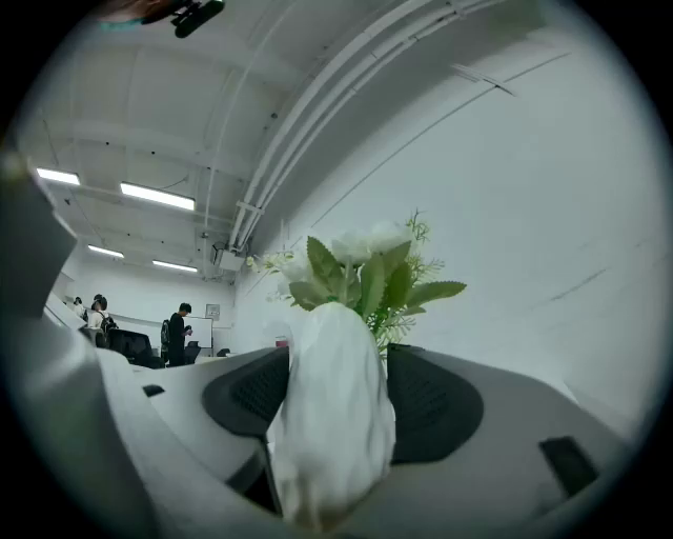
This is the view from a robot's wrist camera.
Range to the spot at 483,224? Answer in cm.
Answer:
Close to 56.1 cm.
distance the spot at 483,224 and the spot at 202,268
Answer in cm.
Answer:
Straight line: 650.8 cm.
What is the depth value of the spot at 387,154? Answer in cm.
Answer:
Maybe 106.6 cm.
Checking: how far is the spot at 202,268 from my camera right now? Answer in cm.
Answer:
It's roughly 444.7 cm from the lens.
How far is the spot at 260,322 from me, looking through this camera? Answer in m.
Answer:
About 2.544 m from the camera.
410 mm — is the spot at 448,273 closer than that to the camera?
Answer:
nope
